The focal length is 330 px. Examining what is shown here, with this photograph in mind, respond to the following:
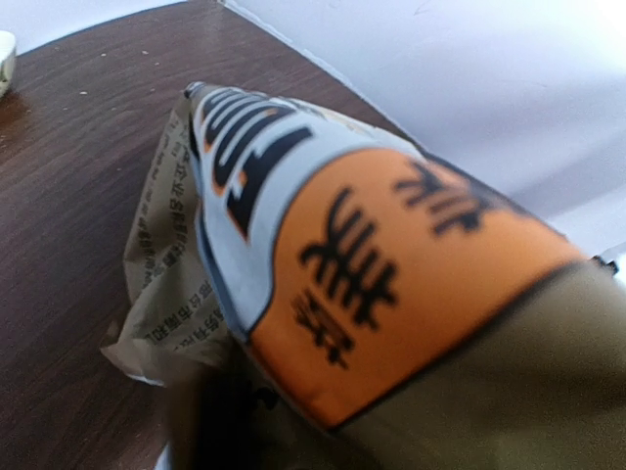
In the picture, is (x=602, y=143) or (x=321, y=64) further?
(x=321, y=64)

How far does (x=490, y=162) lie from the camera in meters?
0.461

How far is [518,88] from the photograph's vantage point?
377mm

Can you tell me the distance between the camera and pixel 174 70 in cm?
35.5

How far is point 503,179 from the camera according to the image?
46.5 cm

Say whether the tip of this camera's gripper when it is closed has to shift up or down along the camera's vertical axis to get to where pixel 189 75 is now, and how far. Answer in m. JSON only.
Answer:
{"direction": "up", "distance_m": 0.268}

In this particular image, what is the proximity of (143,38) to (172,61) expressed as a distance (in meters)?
0.080

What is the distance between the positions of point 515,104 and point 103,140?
526 millimetres

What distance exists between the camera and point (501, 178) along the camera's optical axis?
1.527 feet

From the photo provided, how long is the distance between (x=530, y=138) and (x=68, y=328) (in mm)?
586

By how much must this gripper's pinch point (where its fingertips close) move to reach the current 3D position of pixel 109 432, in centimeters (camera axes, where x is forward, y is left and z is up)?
(7.8, 14.9, -7.7)

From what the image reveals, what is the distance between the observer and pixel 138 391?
0.194m

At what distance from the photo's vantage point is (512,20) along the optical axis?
0.324m

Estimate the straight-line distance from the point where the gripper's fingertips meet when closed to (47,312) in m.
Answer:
0.230

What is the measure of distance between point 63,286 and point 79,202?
7.9cm

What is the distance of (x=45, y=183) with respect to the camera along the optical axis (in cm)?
22.7

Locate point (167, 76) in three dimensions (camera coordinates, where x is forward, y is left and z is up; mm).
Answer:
(345, 193, 209)

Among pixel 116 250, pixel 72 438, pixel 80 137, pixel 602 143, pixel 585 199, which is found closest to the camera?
pixel 72 438

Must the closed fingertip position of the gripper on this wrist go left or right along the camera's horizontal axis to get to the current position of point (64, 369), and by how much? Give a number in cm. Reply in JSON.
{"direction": "left", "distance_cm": 18.7}

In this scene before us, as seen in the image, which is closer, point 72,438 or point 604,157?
point 72,438

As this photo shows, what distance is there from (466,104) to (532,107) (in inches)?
4.06

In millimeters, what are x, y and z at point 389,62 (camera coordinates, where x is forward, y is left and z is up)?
(466, -109, 292)

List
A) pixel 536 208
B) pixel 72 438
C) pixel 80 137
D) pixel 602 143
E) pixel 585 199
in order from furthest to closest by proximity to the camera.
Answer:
pixel 536 208
pixel 585 199
pixel 602 143
pixel 80 137
pixel 72 438

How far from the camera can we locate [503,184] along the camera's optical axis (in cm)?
47.0

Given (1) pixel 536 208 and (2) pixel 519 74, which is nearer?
(2) pixel 519 74

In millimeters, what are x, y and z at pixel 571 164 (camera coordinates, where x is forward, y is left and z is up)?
(389, -376, 120)

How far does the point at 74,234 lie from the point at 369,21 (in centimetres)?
49.7
